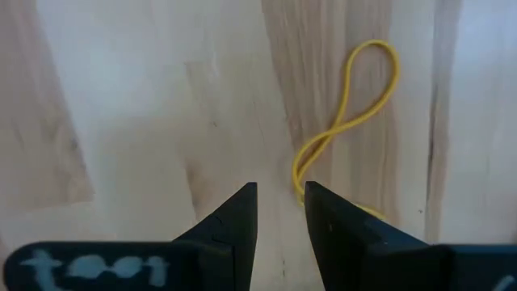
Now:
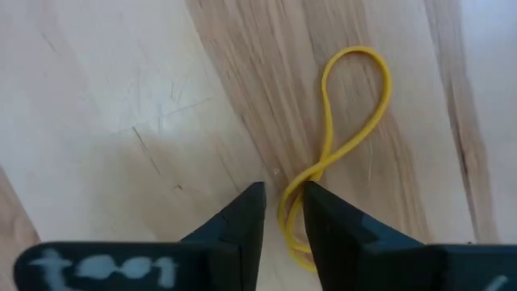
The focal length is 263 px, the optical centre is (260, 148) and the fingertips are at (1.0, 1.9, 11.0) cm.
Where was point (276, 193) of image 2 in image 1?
[293, 149]
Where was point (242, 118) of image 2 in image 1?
[279, 77]
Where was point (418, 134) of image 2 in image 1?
[405, 122]
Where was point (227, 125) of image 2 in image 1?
[265, 80]
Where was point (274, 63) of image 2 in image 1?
[314, 38]
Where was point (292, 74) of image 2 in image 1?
[326, 50]
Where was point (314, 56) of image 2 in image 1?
[346, 40]
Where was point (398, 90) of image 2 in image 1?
[400, 82]
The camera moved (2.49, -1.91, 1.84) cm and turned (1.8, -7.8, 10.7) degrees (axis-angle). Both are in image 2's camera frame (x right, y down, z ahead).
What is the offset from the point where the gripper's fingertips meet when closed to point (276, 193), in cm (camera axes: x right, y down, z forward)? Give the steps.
In image 1: (293, 149)
Lens distortion: small
With the camera's turn undone = (293, 149) rotated by (-1.8, 7.8, -10.7) degrees = (330, 148)
Disparity in x = 330 - 276 = 54 px
Pixels from centre = 330 - 260 = 70 px
Depth = (focal length * move right - pixels from centre * move ahead) / disparity = (263 * 2.49 - 70 * 1.84) / 54 = (654.87 - 128.8) / 54 = 526.07 / 54 = 9.7 cm
Right of the camera = (x - centre x) * depth / focal length = (276 - 260) * 9.7 / 263 = 0.6 cm
Down from the camera = (y - centre y) * depth / focal length = (193 - 148) * 9.7 / 263 = 1.7 cm
From the fingertips = (right, down, depth) - fingertips = (0.6, 1.7, 9.7) - (1.0, 1.9, 11.0) = (-0.4, -0.2, -1.3) cm
Between the fingers? yes
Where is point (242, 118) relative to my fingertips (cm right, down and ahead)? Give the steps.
In image 1: (279, 77)
Lens distortion: small
With the camera's turn undone = (279, 77) rotated by (-1.8, 7.8, -10.7) degrees = (302, 79)
Disparity in x = 302 - 242 = 60 px
Pixels from centre = 302 - 260 = 42 px
Depth = (focal length * move right - pixels from centre * move ahead) / disparity = (263 * 2.49 - 42 * 1.84) / 60 = (654.87 - 77.28) / 60 = 577.59 / 60 = 9.6 cm
Right of the camera = (x - centre x) * depth / focal length = (242 - 260) * 9.6 / 263 = -0.7 cm
Down from the camera = (y - centre y) * depth / focal length = (118 - 148) * 9.6 / 263 = -1.1 cm
From the fingertips = (right, down, depth) - fingertips = (-0.7, -1.1, 9.6) - (1.0, 1.9, 11.0) = (-1.7, -3.0, -1.4) cm
Between the fingers? no
